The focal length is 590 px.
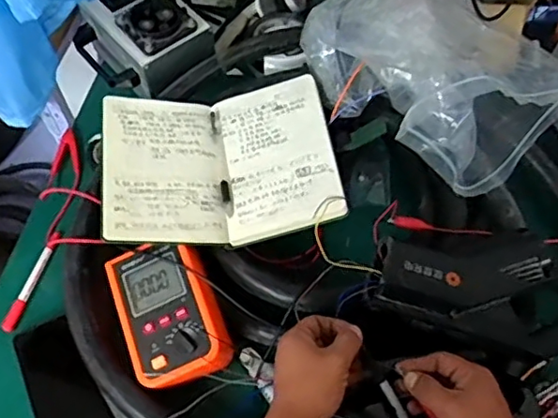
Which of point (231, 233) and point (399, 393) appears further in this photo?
point (231, 233)

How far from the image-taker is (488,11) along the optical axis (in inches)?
31.58

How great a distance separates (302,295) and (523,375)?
24.7 centimetres

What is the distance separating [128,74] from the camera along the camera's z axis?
84.0 centimetres

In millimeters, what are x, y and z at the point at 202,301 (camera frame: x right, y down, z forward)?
(-84, 101, 649)

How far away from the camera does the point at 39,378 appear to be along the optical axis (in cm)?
69.6

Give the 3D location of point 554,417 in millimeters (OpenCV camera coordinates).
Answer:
(290, 220, 636)

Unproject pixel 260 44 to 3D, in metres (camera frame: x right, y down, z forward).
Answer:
(-0.028, -0.241, 0.863)

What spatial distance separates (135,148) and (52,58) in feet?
0.933

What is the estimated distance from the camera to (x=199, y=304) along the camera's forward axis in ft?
2.131

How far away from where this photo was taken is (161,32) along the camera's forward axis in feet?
2.652

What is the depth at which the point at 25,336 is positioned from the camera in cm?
71.8

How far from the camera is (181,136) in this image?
29.70 inches

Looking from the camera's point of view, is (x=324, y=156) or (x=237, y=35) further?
(x=237, y=35)

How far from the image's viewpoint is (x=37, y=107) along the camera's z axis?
89.9cm

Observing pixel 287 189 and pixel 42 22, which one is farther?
pixel 42 22

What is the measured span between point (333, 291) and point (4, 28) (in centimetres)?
55.5

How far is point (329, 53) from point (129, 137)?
27.8 cm

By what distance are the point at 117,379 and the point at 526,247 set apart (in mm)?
478

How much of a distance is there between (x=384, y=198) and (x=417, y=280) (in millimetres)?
223

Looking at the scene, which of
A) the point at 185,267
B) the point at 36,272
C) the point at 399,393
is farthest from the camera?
the point at 36,272

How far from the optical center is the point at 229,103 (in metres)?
0.789

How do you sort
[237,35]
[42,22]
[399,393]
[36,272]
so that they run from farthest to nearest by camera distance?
[237,35] → [42,22] → [36,272] → [399,393]
